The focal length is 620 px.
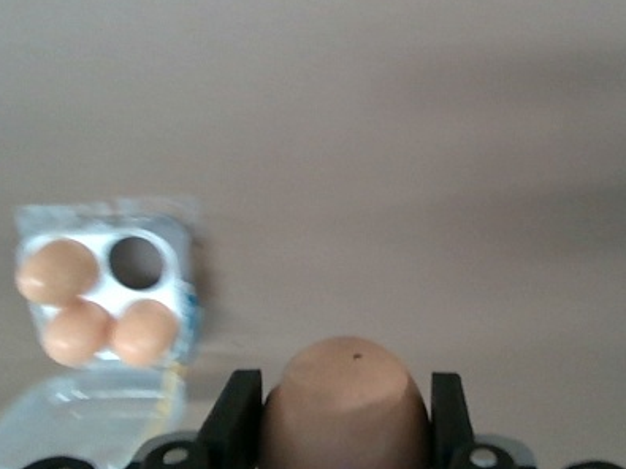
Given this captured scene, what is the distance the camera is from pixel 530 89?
36.0 centimetres

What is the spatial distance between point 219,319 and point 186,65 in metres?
0.183

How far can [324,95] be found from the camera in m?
0.385

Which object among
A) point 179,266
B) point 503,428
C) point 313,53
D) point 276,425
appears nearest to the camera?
point 276,425

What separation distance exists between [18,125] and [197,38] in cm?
14.1

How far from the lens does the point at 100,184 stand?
0.437 metres

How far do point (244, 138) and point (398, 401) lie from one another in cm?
28.1

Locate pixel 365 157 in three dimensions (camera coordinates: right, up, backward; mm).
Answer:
(34, 50, -397)

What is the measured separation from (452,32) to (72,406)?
394 millimetres

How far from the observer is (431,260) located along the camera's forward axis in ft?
1.372

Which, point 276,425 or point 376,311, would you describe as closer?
point 276,425

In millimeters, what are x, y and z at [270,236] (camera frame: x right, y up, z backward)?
(-28, -1, -431)

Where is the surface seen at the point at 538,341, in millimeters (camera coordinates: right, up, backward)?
(161, -77, -430)

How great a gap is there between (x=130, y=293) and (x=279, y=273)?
0.100 metres

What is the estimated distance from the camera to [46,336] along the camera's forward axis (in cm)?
43.1

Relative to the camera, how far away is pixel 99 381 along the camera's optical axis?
1.644 feet

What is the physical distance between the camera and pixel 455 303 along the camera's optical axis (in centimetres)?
42.8

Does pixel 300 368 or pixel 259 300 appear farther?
pixel 259 300

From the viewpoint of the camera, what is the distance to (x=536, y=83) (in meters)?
0.358

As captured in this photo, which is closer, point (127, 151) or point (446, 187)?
point (446, 187)

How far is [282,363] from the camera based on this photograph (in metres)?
0.472

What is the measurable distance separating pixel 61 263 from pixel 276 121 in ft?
0.535

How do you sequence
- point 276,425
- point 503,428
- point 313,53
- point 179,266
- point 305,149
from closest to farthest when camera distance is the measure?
point 276,425
point 313,53
point 305,149
point 179,266
point 503,428
